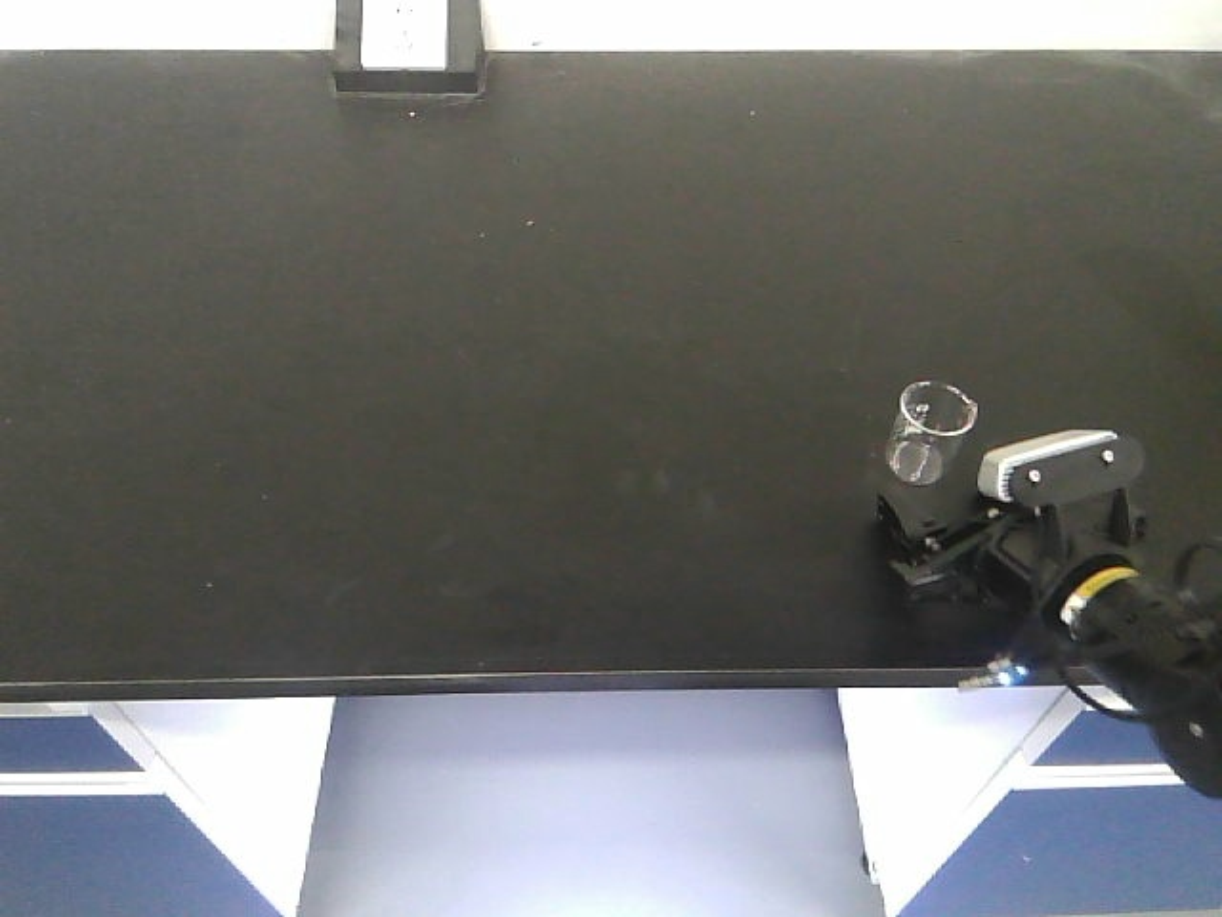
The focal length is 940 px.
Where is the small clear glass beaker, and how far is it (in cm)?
(930, 413), 64.8 cm
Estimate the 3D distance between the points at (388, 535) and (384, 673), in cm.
9.8
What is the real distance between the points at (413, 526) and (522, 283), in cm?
25.5
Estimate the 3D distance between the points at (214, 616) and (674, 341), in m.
0.387
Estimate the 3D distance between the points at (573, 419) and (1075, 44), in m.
0.783
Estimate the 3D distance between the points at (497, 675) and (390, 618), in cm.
7.8
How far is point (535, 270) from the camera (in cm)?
80.0
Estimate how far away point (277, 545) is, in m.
0.620
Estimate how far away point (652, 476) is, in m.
0.657
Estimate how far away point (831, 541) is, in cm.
62.0
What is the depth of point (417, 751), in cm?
132.6
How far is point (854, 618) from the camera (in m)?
0.585
